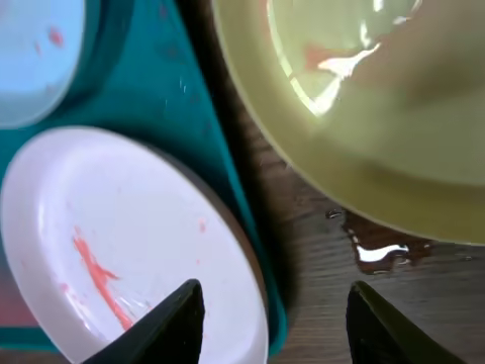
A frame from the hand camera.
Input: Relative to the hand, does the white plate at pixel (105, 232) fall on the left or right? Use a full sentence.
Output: To center on the white plate at pixel (105, 232), the arm must translate left.
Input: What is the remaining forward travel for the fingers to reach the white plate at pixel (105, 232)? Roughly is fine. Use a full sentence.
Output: Along the gripper's pointing direction, the white plate at pixel (105, 232) lies ahead of the fingertips by 10 centimetres.
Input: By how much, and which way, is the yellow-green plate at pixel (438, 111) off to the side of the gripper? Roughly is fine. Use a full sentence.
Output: The horizontal offset in the image from the tool tip to the yellow-green plate at pixel (438, 111) is 6 centimetres right.
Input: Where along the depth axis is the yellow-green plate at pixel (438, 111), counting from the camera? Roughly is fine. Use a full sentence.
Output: The depth of the yellow-green plate at pixel (438, 111) is 13 centimetres.
